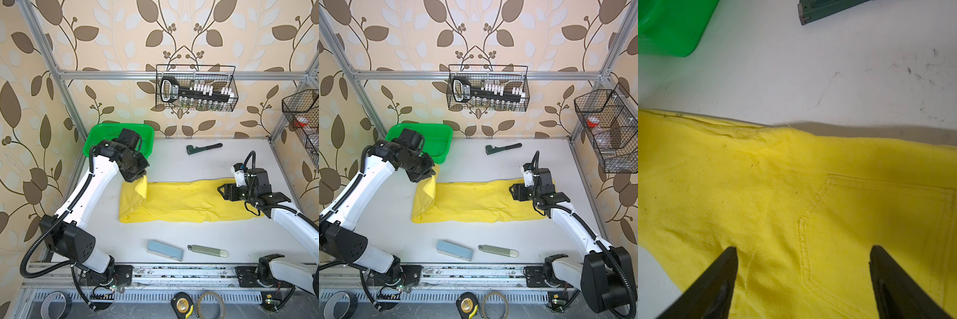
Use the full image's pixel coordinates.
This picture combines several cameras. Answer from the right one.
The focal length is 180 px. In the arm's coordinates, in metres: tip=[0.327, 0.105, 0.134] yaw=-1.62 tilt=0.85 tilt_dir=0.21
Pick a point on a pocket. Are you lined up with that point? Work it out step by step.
Pocket: pixel (881, 220)
Going straight down, the gripper lands at: (826, 240)
Gap right in the picture ≈ 0.055 m
Gap up in the picture ≈ 0.018 m
Picture right, in the arm's axes = (cos(yaw), sin(yaw)) = (cos(-1.62), sin(-1.62)) = (-0.049, -0.999)
Picture up, in the arm's axes = (-sin(yaw), cos(yaw)) = (0.999, -0.049)
Move = gap right × picture right + gap up × picture up = 0.055 × (-0.049, -0.999) + 0.018 × (0.999, -0.049) = (0.015, -0.056) m
Target = tip + move = (0.327, 0.105) + (0.015, -0.056) = (0.342, 0.049) m
Distance to move = √(0.015² + (-0.056)²) = 0.058 m
Lined up (within 0.02 m)? 0.058 ≥ 0.02, so no
